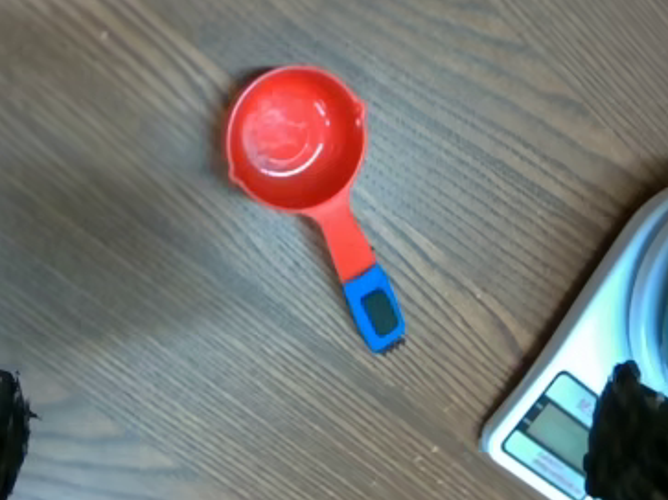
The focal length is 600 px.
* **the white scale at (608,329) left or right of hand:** Right.
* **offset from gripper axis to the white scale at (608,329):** Right 0.158 metres and down 0.135 metres.
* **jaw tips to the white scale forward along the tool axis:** 0.188 metres.
